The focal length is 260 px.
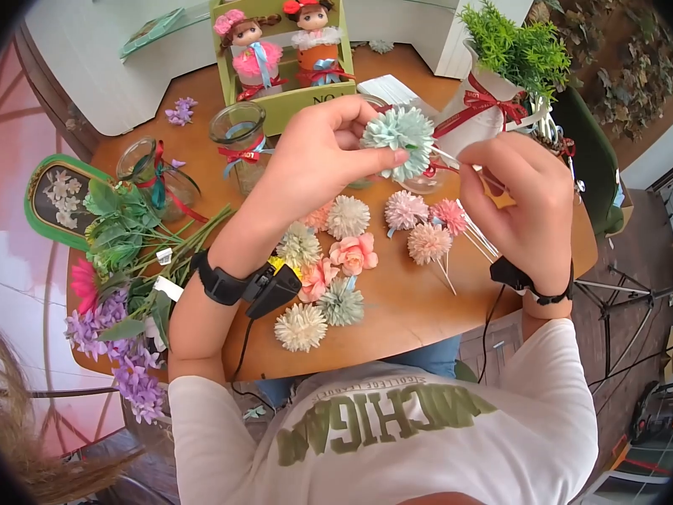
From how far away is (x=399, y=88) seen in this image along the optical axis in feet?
1.54

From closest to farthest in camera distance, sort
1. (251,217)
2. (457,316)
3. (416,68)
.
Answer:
(251,217)
(457,316)
(416,68)

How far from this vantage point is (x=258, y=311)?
25.0 cm

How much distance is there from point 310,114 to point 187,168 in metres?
0.38

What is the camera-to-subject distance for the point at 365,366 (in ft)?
1.50

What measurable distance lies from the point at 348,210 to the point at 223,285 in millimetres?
193

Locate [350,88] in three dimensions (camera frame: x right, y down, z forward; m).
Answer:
(0.020, -0.248, 0.332)

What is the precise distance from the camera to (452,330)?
34.8 centimetres

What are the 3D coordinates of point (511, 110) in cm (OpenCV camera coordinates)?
(26.3, -21.6, 27.9)

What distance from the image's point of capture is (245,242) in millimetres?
186

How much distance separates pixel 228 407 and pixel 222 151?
0.30m

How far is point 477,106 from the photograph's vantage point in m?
0.30

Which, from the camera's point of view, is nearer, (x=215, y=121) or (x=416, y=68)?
(x=215, y=121)

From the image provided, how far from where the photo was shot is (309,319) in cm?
30.9

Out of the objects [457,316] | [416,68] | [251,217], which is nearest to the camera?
[251,217]

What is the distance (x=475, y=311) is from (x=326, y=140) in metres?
0.34

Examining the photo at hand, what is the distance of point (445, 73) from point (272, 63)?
46.0 centimetres

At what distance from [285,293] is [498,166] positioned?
0.658ft

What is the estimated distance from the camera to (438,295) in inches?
14.33

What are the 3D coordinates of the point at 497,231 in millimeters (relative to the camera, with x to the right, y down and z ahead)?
(108, -14, 149)

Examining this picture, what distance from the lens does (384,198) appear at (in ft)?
1.28

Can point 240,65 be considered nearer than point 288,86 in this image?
Yes
